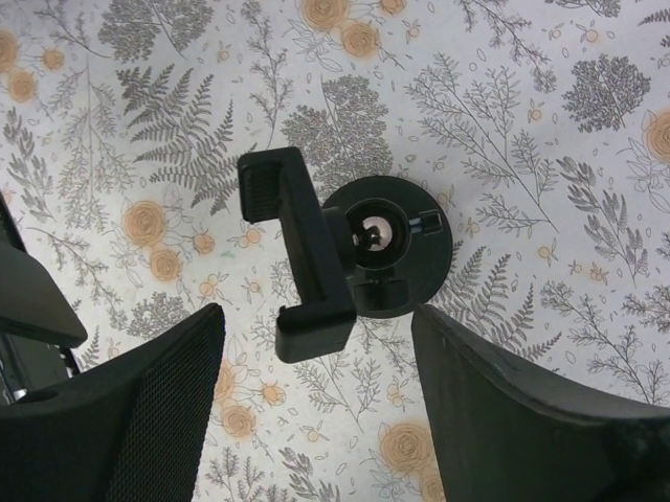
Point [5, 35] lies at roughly 406 mm from the camera.
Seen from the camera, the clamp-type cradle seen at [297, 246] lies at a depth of 152 mm.
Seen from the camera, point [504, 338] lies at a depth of 358 mm.
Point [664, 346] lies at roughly 346 mm from the camera.
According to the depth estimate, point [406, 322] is 365 mm from the camera.
